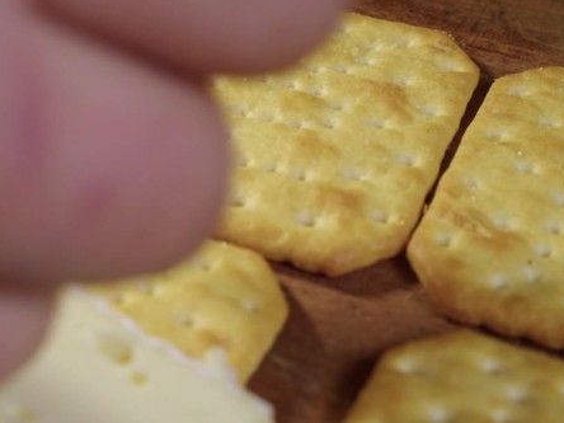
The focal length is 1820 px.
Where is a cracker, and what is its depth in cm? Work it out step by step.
Location: (342, 144)
Edges: (248, 245), (443, 34)
Size in pixels = sqrt((443 - 248)**2 + (245 - 34)**2) = 287 px
Actual size ~ 4.9 cm
Distance = focal length * actual size / size in pixels = 1820 * 4.9 / 287 = 31.1 cm
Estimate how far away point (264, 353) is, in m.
0.265
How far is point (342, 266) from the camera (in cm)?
28.4
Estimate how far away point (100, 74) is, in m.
0.148
